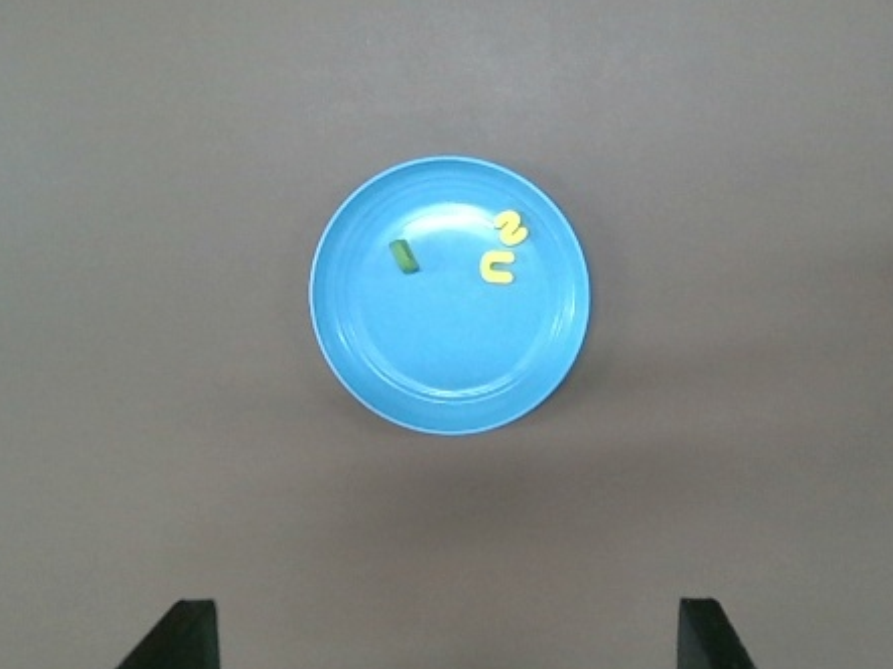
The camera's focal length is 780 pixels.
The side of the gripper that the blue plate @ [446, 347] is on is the left.
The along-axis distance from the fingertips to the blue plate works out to 0.408 metres.
